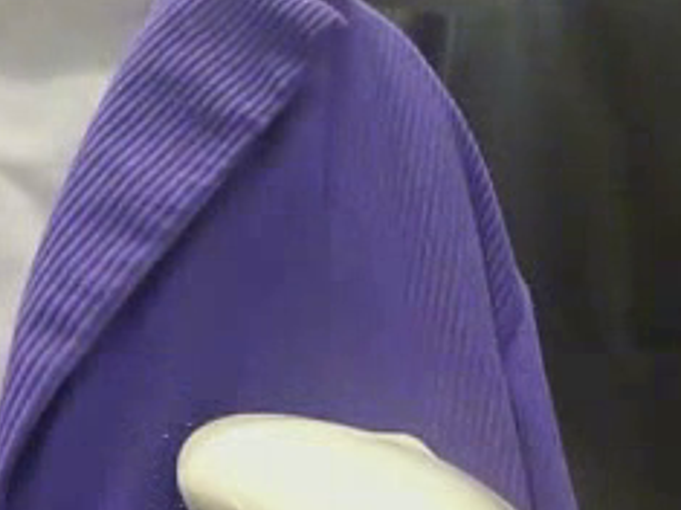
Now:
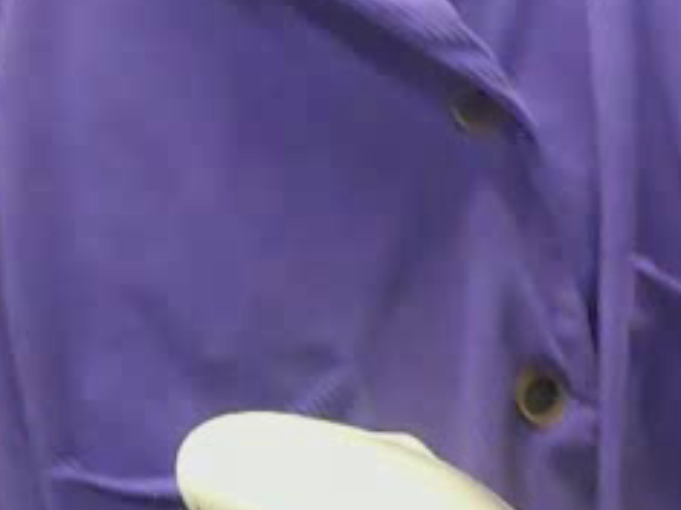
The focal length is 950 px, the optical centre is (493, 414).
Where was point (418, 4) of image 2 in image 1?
out of view
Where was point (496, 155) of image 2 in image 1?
out of view
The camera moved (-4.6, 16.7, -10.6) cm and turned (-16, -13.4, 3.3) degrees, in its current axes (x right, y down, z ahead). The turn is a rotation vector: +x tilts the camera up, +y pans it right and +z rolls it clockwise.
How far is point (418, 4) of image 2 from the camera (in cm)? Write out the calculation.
In image 1: out of view, so can't triangulate
Estimated depth ≈ 31.0 cm
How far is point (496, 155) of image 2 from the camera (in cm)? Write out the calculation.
In image 1: out of view, so can't triangulate
Estimated depth ≈ 33.4 cm
